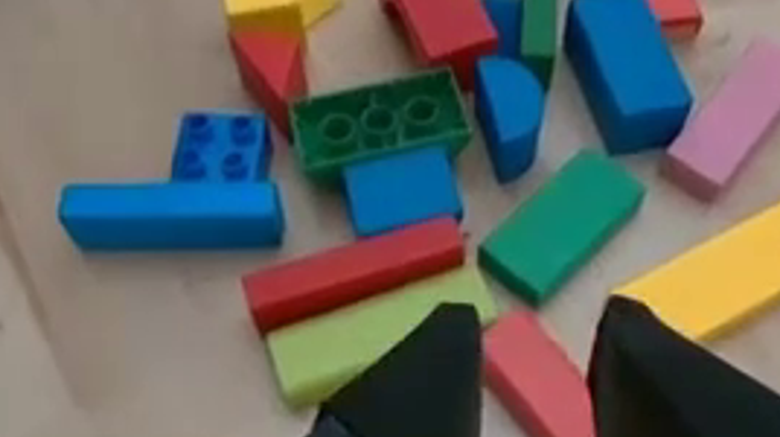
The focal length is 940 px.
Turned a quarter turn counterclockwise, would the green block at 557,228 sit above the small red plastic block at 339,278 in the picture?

yes

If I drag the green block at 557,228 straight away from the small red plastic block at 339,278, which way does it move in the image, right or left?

right

